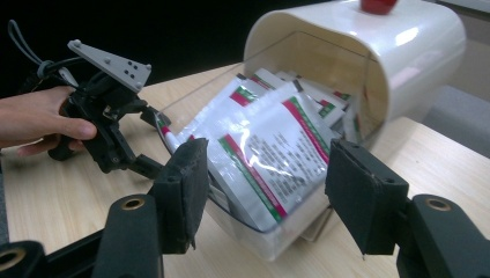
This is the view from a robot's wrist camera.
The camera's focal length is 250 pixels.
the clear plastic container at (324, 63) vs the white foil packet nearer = the white foil packet
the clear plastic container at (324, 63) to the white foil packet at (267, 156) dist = 13.9 centimeters
